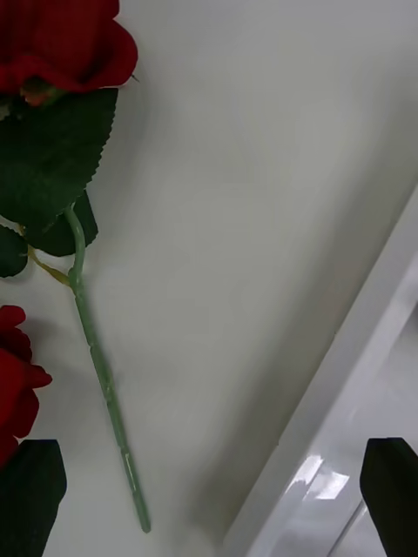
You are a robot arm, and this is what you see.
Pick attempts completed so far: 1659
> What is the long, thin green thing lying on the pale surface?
It is the stem of an artificial-looking flower.
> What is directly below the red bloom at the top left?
A dark green leaf.
> Which is closest to the camera between the point at (134, 389) and the point at (153, 63)?
That's the point at (153, 63).
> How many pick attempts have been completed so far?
1659 pick attempts.
> For this image, is the camera closer to the point at (394, 338) or not, when compared with the rose stem near (104, 391)? (yes/no)
yes
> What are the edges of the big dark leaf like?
The leaf has jagged, saw-toothed edges.
